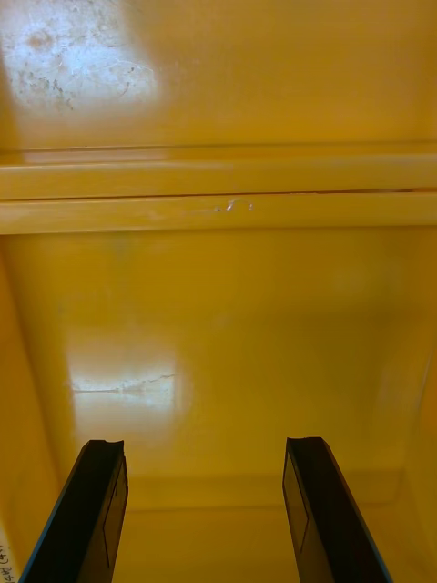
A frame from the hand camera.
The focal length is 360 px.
Input: distance from camera to the bare yellow bin floor at (219, 318)? I need it in cm. Return JSON.
Output: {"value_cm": 25.2}
Input: Where along the depth axis is the point at (57, 330), counting from the camera? I need it in cm. Return JSON.
Output: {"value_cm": 25.5}
Input: Guess how far the point at (112, 144) is from the lens. I need it in cm. Return JSON.
Output: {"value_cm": 21.2}
Input: Please verify whether the lens is less than 40 cm from the point at (250, 305). Return JSON.
Output: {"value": true}
Input: how far between the point at (174, 527) and the bare yellow bin floor at (219, 318)
I need it in cm. Return JSON.
Output: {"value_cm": 20.3}
Input: Please compare the point at (258, 87) and the point at (90, 288) and say which is nearer to the camera. Return JSON.
Output: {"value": "point at (258, 87)"}
